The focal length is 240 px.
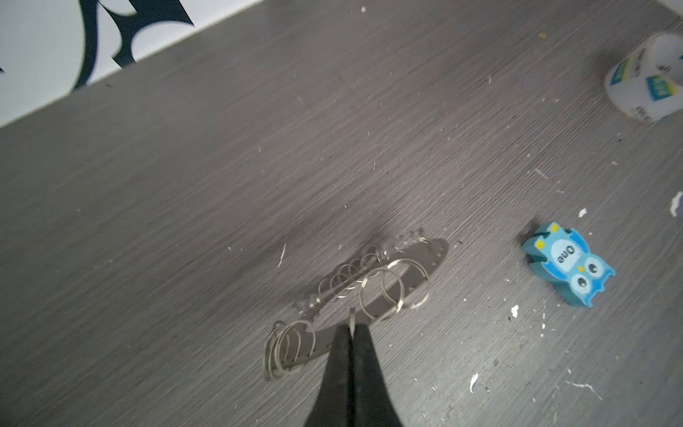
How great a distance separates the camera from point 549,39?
350 millimetres

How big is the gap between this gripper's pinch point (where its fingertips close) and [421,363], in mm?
170

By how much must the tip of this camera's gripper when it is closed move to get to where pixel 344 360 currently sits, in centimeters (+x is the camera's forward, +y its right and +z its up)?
(-2.2, -0.1, 0.6)

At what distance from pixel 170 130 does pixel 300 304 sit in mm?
257

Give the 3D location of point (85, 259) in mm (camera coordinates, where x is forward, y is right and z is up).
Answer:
(248, -275, -54)

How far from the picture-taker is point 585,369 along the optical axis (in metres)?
0.223

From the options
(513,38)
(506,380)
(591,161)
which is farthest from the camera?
(513,38)

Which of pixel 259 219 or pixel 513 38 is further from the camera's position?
pixel 513 38

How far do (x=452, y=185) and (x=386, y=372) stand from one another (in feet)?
0.639

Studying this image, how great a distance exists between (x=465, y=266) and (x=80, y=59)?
54.8cm

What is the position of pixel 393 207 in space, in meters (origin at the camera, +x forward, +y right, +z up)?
(0.269, 0.048, -0.003)

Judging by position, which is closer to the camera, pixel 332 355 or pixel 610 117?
pixel 332 355

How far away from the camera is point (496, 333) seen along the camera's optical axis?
231 millimetres

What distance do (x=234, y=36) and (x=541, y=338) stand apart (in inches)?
20.09

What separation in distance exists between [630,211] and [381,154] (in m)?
0.287

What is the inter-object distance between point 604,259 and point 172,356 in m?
0.443

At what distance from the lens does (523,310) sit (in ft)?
0.779

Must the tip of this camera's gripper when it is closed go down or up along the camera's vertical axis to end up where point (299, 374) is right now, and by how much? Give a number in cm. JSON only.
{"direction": "down", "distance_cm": 9.5}

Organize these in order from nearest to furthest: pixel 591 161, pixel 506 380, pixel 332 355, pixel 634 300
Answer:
pixel 332 355
pixel 506 380
pixel 634 300
pixel 591 161

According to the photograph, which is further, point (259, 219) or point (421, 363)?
point (259, 219)

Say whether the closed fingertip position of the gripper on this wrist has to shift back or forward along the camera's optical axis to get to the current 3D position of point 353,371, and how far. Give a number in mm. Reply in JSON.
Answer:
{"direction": "back", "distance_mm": 25}

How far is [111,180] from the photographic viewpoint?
27.5 centimetres

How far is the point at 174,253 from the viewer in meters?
0.251

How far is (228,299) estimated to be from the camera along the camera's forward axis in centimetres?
23.8

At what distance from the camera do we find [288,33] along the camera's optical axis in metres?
0.348

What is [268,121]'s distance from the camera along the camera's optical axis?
0.301 metres

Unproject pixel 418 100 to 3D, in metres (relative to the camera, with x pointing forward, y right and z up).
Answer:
(0.314, 0.089, 0.127)
